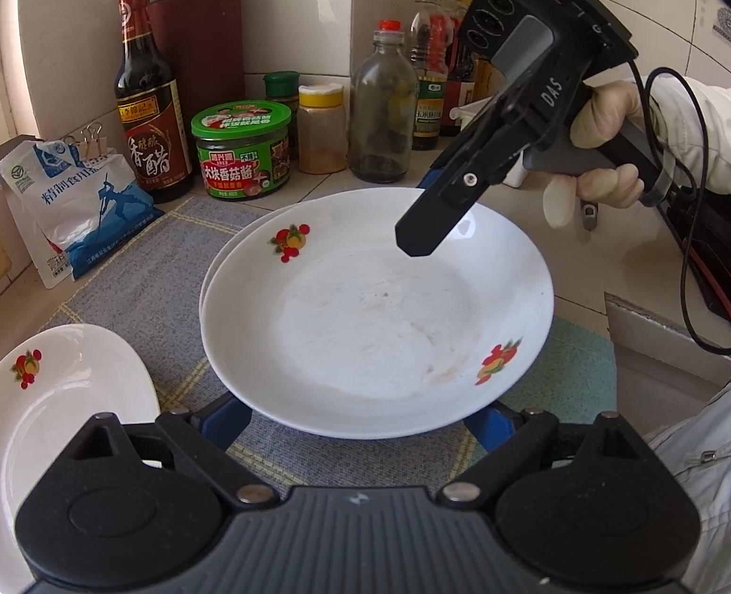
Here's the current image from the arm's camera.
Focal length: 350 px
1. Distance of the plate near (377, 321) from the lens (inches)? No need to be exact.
7 inches
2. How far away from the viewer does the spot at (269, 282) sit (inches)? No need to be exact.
7 inches
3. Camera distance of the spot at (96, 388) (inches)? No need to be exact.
6 inches
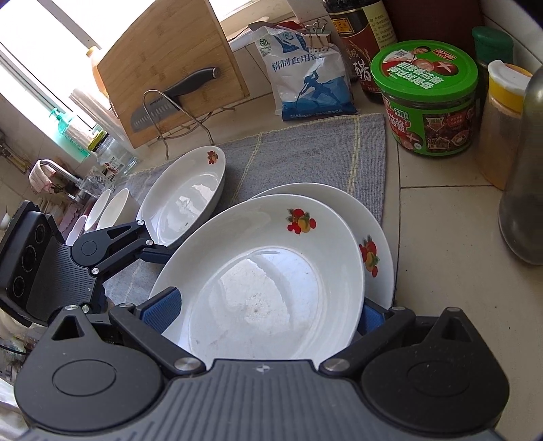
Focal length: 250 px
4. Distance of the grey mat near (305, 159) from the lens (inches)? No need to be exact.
11 inches
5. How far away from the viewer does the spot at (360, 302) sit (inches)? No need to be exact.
4 inches
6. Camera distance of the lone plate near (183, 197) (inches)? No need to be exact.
15 inches
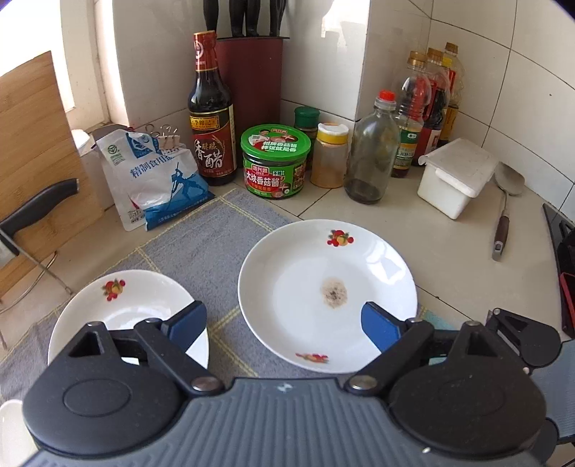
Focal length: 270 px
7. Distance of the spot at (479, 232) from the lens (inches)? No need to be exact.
15 inches
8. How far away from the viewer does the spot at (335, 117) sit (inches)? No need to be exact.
16 inches
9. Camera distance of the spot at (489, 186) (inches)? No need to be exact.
19 inches
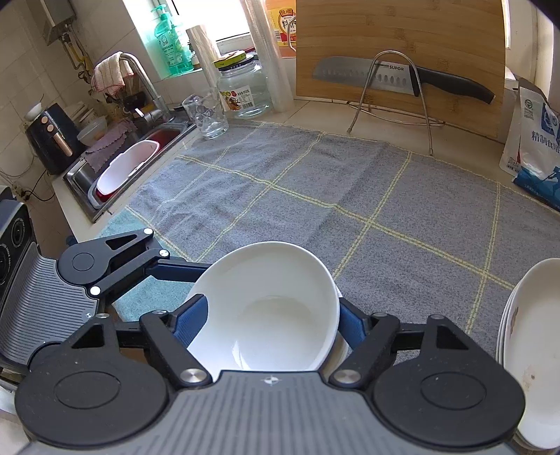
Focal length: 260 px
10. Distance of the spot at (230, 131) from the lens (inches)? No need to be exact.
21 inches
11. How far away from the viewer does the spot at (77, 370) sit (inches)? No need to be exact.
2 inches
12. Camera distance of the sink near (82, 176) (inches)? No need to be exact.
33 inches
